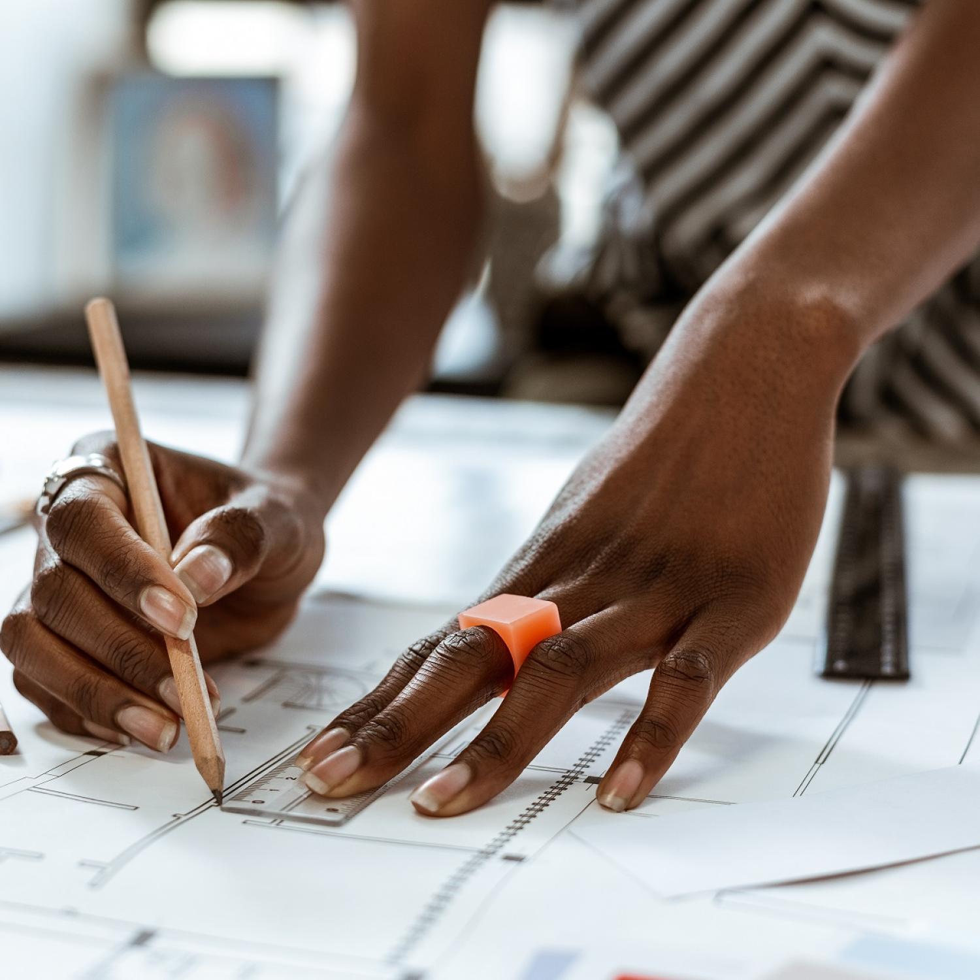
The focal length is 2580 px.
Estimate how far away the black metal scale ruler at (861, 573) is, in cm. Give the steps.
Edges: (866, 465), (866, 681)
Real span ≈ 6.9 cm
Apparent span = 681 - 465 = 216 px
Depth = focal length * real span / apparent span = 2580 * 6.9 / 216 = 82.4 cm
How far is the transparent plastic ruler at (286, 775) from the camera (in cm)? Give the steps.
Edges: (223, 809), (481, 716)
Real span ≈ 7.0 cm
Apparent span = sqrt((481 - 223)^2 + (809 - 716)^2) = 274 px
Depth = focal length * real span / apparent span = 2580 * 7.0 / 274 = 65.9 cm
